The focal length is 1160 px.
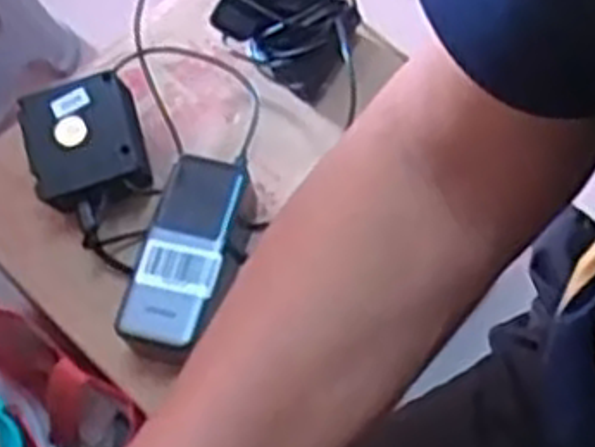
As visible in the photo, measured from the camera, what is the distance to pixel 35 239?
83.5 cm

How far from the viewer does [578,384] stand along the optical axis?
518mm

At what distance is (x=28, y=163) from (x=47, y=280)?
8.3 centimetres

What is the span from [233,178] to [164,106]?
4.77 inches

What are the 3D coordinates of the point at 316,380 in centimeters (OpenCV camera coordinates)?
(0.7, 5.7, 42.6)

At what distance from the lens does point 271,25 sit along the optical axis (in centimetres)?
82.9

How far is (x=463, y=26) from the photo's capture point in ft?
1.199

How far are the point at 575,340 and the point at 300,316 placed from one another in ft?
0.534

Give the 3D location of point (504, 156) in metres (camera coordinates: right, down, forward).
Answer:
(0.075, -0.024, 0.415)

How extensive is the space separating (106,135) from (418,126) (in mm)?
415

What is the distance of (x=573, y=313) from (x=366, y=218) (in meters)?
0.157

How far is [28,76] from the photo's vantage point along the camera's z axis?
1122 millimetres

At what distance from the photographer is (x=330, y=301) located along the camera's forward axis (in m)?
0.425

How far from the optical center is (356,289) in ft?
1.395

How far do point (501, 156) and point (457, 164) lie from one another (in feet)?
0.052

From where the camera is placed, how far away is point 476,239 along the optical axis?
0.424m

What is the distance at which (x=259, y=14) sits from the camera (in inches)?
32.62

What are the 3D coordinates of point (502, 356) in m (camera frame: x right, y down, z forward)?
(0.103, 0.066, 0.576)
